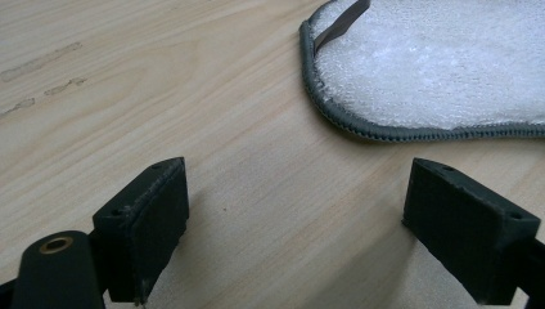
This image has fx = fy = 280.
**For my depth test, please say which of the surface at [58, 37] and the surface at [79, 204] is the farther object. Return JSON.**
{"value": "surface at [58, 37]"}

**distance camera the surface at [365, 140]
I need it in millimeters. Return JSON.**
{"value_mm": 120}

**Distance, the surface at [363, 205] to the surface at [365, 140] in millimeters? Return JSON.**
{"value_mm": 29}

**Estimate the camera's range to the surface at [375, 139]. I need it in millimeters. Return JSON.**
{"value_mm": 116}

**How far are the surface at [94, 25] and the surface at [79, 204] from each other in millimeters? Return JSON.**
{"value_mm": 107}

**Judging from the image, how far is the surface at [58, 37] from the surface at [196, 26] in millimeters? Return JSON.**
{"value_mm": 74}

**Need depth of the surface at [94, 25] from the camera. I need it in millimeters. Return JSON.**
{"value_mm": 155}

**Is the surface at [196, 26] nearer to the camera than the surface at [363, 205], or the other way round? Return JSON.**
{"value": "surface at [363, 205]"}

